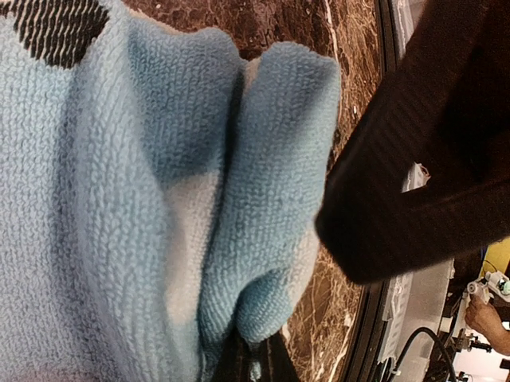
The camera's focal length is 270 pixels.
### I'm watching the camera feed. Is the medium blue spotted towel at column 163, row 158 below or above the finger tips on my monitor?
above

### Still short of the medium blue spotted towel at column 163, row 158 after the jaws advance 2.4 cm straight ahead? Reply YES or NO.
NO

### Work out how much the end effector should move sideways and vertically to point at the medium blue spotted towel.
left 2.7 cm / up 6.5 cm

